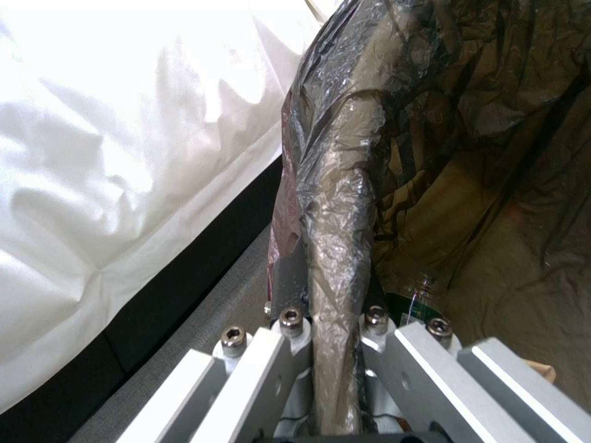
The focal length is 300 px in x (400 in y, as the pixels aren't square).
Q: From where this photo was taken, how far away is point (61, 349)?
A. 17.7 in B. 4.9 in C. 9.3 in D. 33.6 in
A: C
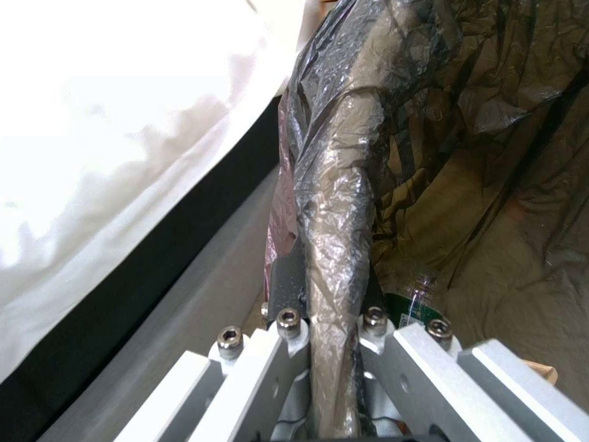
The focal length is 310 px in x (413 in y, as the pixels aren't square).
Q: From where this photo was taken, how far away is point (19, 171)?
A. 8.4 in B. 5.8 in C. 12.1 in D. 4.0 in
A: A
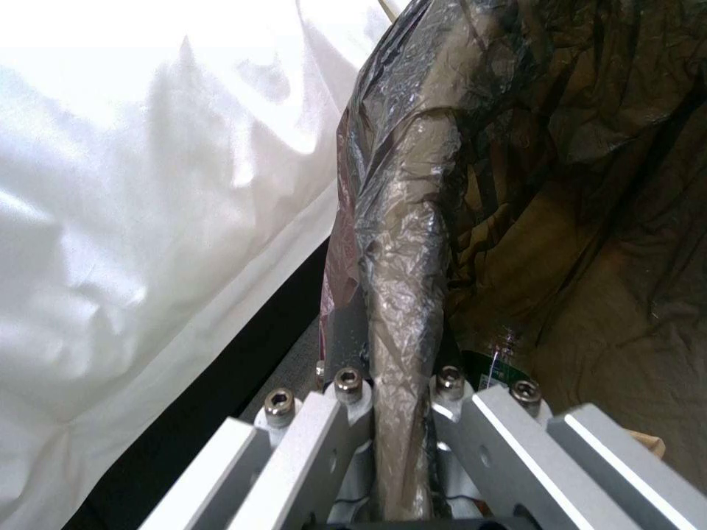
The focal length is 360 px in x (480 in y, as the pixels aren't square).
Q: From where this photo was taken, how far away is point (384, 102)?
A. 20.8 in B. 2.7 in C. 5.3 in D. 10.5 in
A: C
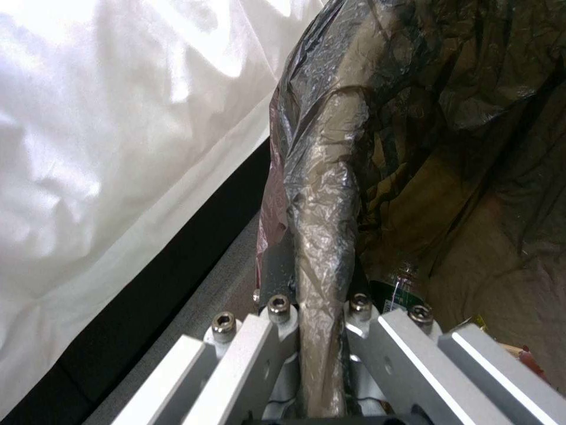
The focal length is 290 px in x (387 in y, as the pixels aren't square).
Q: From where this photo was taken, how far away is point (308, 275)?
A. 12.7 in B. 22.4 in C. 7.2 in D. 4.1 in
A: D
